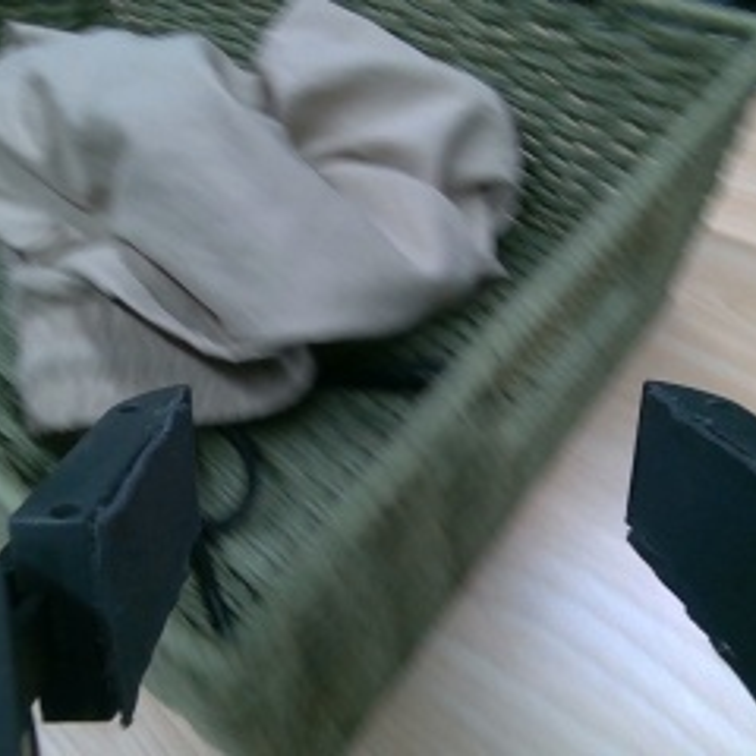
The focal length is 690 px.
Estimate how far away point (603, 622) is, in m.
0.220
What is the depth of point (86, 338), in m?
0.251
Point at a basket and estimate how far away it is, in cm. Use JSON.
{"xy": [398, 467], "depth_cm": 13.0}
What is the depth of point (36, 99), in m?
0.270
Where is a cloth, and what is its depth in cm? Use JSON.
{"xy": [237, 215], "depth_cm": 22.0}
